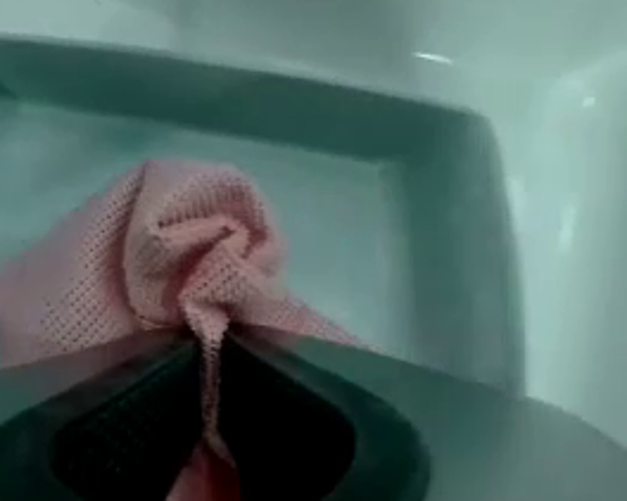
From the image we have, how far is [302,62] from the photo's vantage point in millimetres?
149

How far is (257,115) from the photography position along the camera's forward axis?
0.120 meters

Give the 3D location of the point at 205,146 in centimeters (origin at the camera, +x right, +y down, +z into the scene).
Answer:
(-4.1, -4.0, 13.0)

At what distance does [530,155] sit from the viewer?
5.38 inches

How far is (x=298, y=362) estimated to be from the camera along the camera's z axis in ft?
0.307

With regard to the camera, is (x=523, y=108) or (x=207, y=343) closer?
(x=207, y=343)

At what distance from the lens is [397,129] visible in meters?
0.128

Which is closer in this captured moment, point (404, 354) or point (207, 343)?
point (207, 343)

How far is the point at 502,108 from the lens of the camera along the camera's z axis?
14.0 cm

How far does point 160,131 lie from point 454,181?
0.114m

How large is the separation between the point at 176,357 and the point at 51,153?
0.301 feet

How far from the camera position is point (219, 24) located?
0.477ft

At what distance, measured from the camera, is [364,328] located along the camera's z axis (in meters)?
0.135

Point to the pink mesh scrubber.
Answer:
[172, 238]

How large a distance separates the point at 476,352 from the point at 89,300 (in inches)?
4.81

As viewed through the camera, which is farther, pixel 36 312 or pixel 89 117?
pixel 89 117

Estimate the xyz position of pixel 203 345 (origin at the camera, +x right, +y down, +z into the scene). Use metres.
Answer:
(-0.031, 0.029, 0.105)
